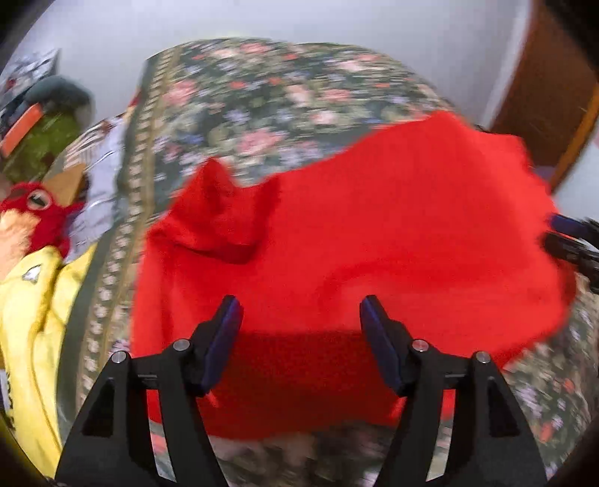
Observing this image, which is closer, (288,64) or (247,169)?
(247,169)

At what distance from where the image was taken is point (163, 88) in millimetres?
246

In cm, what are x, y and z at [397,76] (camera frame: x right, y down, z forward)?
(19.3, -32.8, 33.5)

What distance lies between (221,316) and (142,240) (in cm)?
18.9

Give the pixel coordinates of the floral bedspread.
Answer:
[281,93]

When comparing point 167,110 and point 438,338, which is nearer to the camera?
point 438,338

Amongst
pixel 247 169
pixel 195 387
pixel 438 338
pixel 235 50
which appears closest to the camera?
pixel 195 387

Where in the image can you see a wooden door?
[553, 93]

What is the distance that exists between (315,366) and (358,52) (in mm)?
631

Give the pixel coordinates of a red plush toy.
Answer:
(33, 209)

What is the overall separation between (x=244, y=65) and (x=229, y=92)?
85 millimetres

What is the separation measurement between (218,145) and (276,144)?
8.0cm

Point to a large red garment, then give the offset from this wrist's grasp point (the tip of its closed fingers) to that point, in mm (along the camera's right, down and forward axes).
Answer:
(374,225), offset (53, -47, 27)

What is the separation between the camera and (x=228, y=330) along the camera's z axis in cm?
9.5

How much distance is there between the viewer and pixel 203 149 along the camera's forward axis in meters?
0.267

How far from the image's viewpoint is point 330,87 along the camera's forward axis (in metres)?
0.338

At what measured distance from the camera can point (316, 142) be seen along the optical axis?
232 millimetres

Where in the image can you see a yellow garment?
[33,318]

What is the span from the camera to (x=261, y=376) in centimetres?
11.5

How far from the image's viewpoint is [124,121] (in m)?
0.247

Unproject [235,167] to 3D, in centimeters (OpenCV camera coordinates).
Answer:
(-7.9, -9.2, 26.3)

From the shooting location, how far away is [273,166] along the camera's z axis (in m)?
0.226
